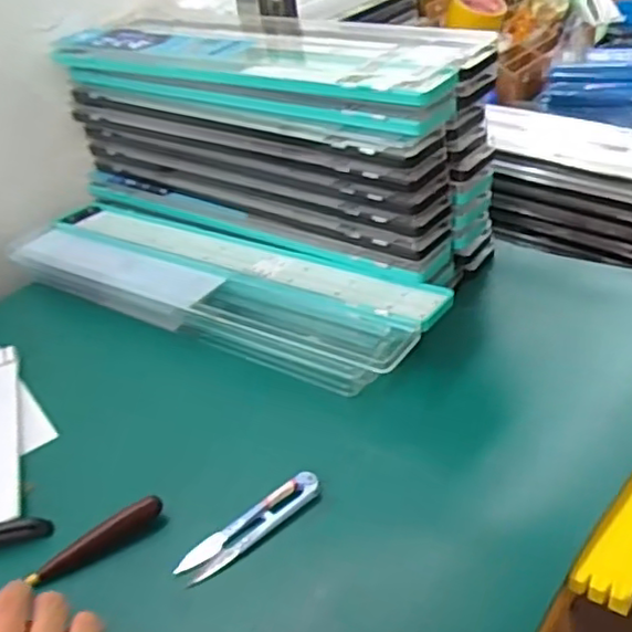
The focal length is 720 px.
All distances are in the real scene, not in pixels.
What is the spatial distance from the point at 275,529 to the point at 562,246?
462 mm

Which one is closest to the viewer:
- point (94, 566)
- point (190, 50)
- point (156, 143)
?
point (94, 566)

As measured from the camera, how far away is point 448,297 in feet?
1.873

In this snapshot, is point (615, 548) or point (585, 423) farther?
point (585, 423)

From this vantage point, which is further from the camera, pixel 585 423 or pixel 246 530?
pixel 585 423

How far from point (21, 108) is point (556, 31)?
93.5 cm

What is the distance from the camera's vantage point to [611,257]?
0.743m

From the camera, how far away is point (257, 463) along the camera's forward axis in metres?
0.613

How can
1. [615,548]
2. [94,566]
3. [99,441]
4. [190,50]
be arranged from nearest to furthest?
[615,548] → [94,566] → [99,441] → [190,50]

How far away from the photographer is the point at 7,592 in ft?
1.202

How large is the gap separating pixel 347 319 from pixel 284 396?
105mm

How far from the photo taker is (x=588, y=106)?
3.910 ft

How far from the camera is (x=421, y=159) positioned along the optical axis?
54.4 cm

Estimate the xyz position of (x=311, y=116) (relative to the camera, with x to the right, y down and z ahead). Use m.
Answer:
(-0.004, -0.165, 0.595)

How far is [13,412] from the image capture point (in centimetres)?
57.9

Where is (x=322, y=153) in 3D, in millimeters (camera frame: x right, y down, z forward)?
(5, -136, 598)

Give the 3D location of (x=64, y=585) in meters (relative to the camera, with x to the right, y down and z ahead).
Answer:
(-0.152, 0.163, 0.436)

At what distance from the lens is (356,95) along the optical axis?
54.4 centimetres

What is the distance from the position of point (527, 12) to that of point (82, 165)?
87.6 centimetres

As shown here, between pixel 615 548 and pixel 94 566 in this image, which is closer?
pixel 615 548

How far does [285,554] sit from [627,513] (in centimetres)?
20.9

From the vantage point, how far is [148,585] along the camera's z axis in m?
0.437

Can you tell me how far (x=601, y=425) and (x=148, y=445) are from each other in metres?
0.463
